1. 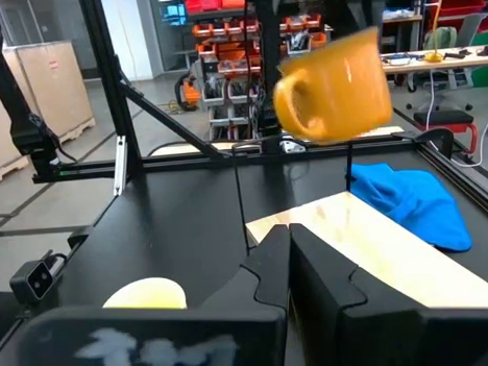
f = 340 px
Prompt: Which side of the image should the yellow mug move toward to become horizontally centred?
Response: Left

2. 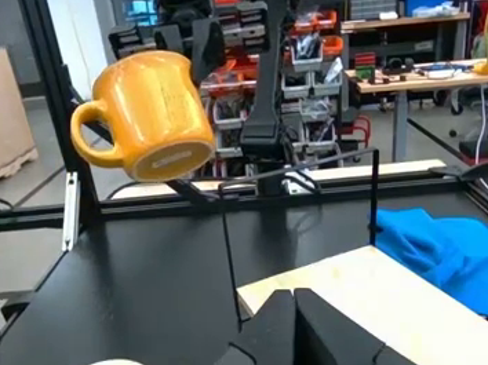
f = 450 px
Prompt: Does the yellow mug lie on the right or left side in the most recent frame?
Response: Left

